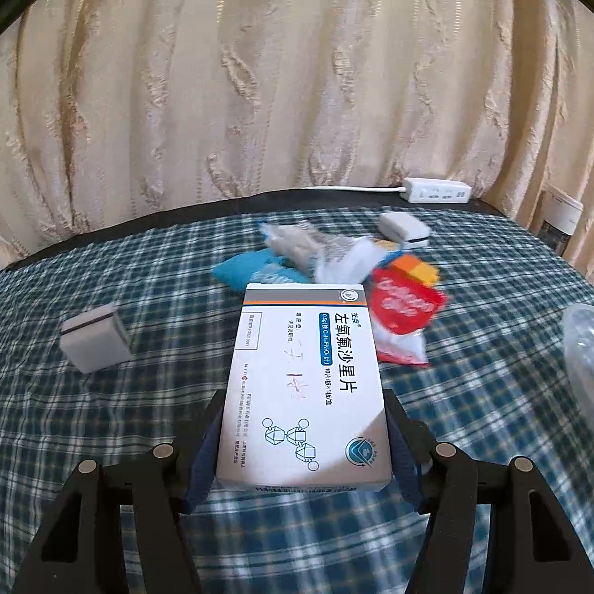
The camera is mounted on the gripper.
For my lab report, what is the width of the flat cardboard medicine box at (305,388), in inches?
2.5
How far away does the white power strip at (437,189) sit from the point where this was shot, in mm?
487
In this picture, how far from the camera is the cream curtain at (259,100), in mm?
328
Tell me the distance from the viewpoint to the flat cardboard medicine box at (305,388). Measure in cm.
10.9
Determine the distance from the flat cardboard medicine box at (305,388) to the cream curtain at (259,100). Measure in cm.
43.0
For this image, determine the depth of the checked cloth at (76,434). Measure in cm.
14.5
